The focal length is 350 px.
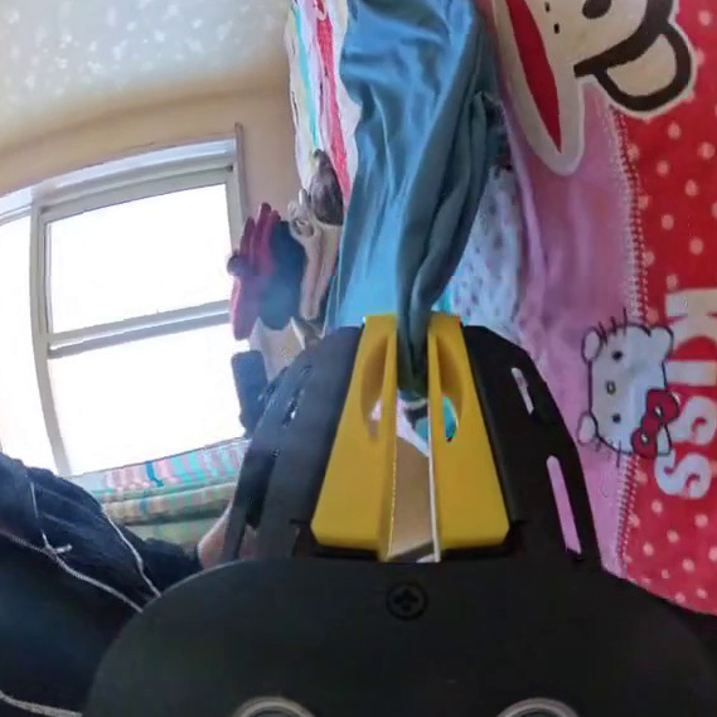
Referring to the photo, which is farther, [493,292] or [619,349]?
[493,292]

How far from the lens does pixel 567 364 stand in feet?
0.596

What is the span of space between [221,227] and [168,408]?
904 mm

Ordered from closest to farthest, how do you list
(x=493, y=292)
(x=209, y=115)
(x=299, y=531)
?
(x=299, y=531)
(x=493, y=292)
(x=209, y=115)

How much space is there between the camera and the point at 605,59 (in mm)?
103

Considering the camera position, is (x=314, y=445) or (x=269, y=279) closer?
(x=314, y=445)

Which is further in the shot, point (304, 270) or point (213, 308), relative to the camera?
point (213, 308)

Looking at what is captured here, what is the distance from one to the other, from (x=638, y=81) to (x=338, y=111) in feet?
1.937

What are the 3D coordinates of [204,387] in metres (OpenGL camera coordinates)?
(-0.729, -0.143, -1.600)

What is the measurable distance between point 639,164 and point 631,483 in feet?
0.508

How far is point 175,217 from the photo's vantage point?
156.3 centimetres

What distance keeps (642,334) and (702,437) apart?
0.181ft

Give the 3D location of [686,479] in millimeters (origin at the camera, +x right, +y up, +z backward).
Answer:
(140, -57, -106)

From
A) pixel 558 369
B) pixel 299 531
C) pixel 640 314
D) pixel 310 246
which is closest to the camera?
pixel 299 531

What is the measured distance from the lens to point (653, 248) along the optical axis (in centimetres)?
11.4

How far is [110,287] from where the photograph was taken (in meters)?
1.502

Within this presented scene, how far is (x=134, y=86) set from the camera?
43.80 inches

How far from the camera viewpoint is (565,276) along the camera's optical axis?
0.176m

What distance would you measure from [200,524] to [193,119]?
1.762 m

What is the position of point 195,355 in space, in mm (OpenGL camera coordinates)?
(-775, 3, -1598)

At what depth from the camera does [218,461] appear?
1375 millimetres

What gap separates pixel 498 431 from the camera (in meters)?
0.075

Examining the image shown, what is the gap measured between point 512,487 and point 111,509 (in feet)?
5.372
